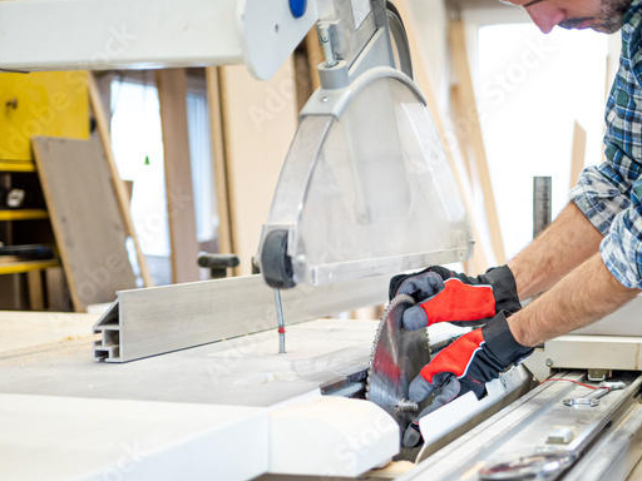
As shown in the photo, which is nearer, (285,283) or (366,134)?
(285,283)

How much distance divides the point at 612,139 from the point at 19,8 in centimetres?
98

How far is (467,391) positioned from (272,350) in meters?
0.39

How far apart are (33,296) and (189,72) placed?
1.86 m

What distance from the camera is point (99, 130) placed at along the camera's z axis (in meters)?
4.62

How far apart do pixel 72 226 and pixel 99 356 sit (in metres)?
2.82

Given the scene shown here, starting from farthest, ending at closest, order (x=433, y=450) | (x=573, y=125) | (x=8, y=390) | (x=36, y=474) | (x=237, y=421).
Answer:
(x=573, y=125)
(x=433, y=450)
(x=8, y=390)
(x=237, y=421)
(x=36, y=474)

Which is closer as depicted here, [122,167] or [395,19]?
[395,19]

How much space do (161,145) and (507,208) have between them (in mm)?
2211

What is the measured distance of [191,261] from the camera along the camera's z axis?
535 cm

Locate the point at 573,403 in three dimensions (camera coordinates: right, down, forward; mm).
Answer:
(400, 258, 1292)

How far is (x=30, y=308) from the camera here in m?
4.46

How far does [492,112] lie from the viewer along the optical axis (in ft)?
17.7

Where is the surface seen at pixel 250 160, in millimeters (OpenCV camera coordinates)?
(-346, -391, 4299)

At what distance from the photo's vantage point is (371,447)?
42.0 inches

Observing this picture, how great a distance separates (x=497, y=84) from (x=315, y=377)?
439 centimetres

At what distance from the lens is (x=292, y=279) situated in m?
1.14

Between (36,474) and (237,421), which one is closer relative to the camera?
(36,474)

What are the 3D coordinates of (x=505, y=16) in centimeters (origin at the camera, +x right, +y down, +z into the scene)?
(116, -139, 532)

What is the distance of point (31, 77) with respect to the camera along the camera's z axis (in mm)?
4263

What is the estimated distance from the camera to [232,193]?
423cm

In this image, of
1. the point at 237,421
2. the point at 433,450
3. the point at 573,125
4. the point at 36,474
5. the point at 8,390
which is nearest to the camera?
the point at 36,474

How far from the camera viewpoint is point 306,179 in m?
1.18
